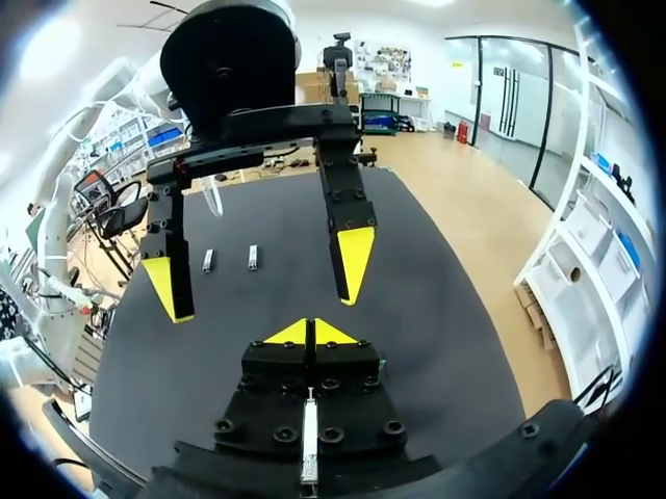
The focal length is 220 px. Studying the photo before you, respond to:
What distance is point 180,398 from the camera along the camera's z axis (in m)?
0.194

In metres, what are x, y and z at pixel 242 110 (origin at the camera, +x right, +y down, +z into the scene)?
(-0.045, -0.078, 0.108)

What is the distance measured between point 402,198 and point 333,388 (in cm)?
50.2

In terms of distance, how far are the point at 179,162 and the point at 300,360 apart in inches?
5.07

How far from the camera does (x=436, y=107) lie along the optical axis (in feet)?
10.890

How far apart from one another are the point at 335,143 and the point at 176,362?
13.33 inches

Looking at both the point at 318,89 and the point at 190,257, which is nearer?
the point at 190,257

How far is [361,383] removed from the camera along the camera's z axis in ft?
0.213

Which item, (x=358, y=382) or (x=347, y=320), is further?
(x=347, y=320)

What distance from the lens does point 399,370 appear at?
222mm

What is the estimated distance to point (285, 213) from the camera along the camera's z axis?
1.563ft

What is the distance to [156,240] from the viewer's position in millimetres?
96

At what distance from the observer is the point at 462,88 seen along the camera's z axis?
106.05 inches

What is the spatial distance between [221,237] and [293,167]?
6.837 ft

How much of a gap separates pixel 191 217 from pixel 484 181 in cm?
285.5

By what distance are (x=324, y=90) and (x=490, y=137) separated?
2878 millimetres

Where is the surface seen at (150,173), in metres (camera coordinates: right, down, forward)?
(-0.105, -0.043, 0.103)

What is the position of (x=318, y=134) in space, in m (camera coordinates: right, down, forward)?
(0.000, -0.061, 0.114)

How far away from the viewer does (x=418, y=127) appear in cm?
341.5

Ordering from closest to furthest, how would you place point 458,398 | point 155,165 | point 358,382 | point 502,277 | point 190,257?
point 358,382 → point 155,165 → point 458,398 → point 190,257 → point 502,277

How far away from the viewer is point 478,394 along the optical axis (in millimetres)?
170

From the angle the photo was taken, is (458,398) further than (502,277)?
No

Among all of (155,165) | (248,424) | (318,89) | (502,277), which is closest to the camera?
(248,424)
